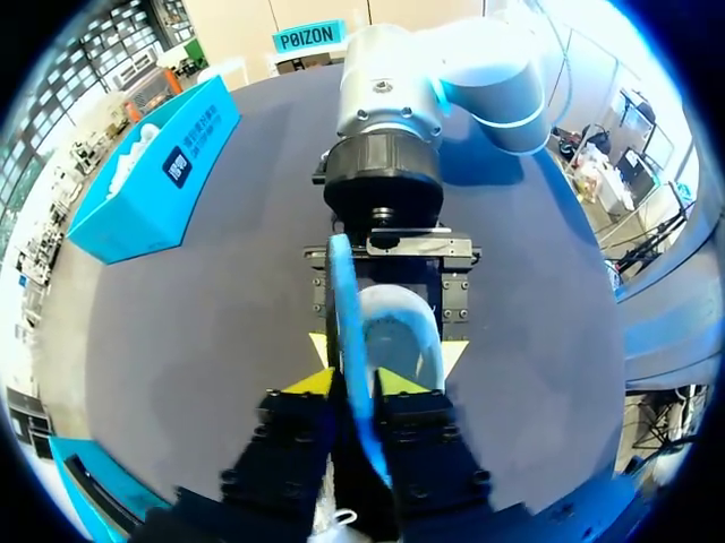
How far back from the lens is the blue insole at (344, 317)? Around 9.7 centimetres.
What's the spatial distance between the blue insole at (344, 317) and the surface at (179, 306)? About 27.6 centimetres, straight-line.
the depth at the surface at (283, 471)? 4.9 centimetres, roughly.
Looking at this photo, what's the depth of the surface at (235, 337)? Its depth is about 22.7 centimetres.
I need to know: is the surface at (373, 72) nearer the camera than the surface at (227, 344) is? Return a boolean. true
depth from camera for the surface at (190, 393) Somewhere near 20.3 centimetres.
